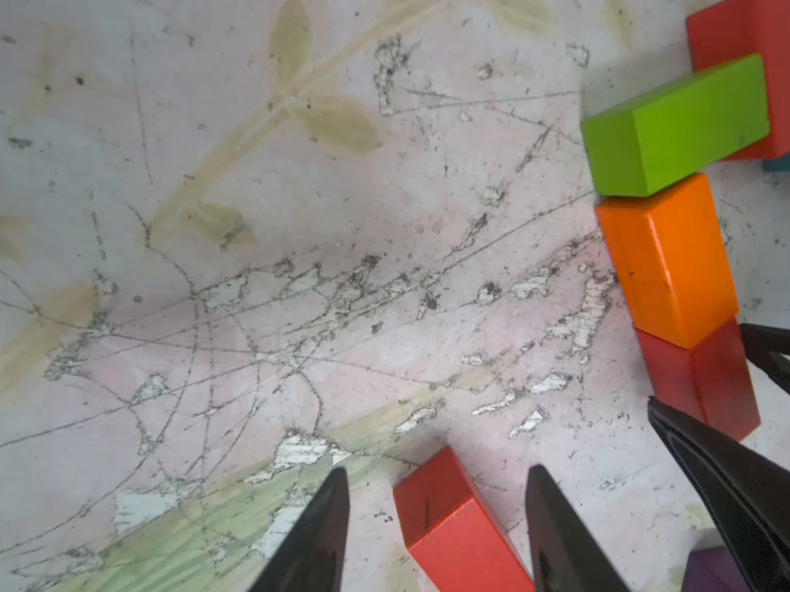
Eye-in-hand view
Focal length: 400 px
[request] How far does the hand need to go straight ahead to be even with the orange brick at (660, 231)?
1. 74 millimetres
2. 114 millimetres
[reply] 1
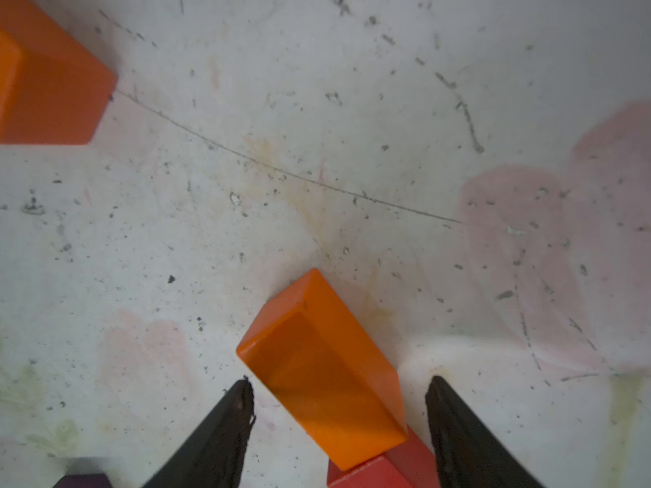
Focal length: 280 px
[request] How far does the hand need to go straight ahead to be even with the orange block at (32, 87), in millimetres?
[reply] 24 millimetres
